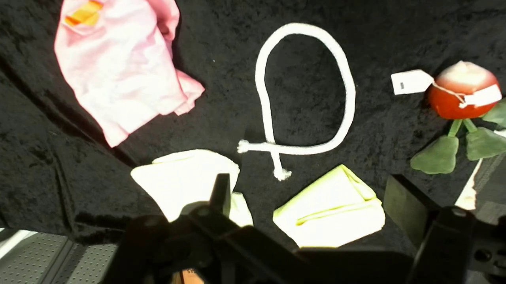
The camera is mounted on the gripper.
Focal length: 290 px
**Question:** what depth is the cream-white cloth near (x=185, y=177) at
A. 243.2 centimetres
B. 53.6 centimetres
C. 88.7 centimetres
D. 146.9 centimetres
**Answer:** B

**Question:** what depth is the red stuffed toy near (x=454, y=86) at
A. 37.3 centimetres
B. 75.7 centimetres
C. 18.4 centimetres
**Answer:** A

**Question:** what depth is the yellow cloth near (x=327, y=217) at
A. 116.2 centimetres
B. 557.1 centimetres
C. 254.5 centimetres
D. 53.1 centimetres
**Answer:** D

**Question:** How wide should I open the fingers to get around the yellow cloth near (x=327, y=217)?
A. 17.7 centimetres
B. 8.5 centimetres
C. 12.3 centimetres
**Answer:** A

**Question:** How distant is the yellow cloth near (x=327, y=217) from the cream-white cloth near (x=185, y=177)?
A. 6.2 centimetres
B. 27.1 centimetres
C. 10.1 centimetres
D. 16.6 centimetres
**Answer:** B

